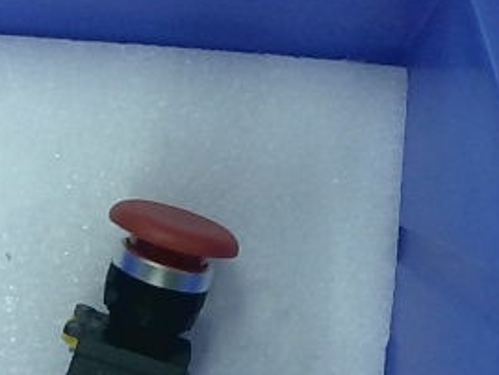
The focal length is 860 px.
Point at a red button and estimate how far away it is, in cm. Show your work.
Pixel: (177, 231)
Edges: (110, 215), (233, 256)
Size in the image = sqrt((233 - 110)^2 + (256 - 215)^2) = 130 px
True size: about 3.6 cm
Depth = focal length * true size / size in the image = 860 * 3.6 / 130 = 23.8 cm
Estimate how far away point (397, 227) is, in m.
0.274
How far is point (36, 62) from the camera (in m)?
0.266
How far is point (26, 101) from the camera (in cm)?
26.6
